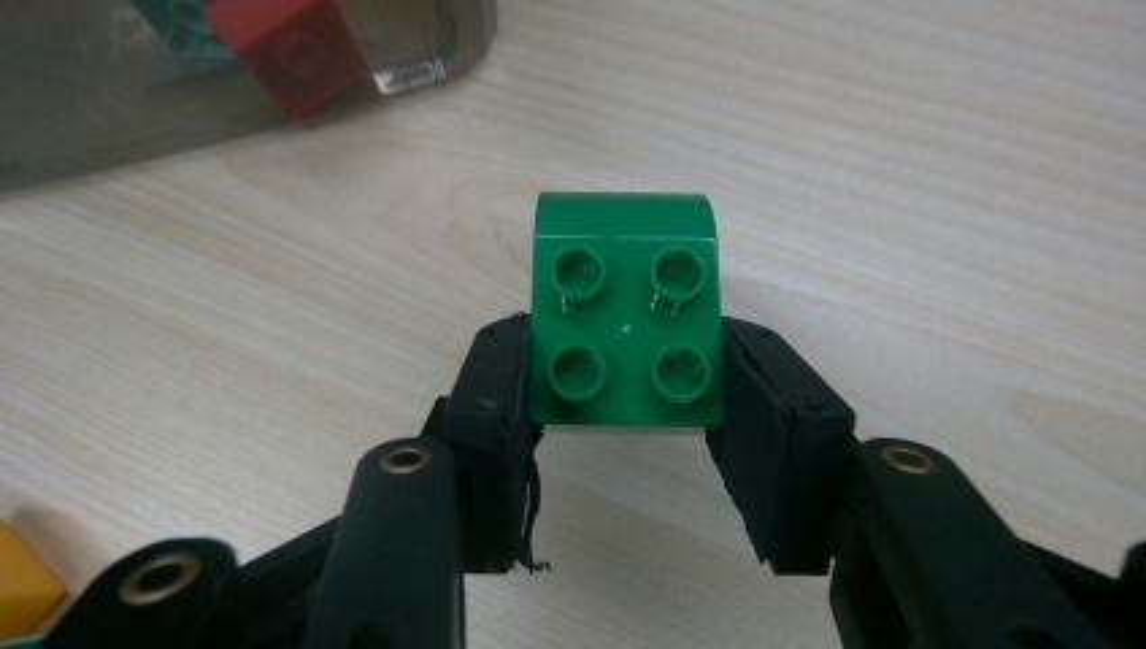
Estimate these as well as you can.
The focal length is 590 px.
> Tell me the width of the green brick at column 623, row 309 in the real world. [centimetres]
I'd estimate 3.1 cm.
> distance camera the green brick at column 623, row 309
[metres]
It's roughly 0.097 m from the lens.
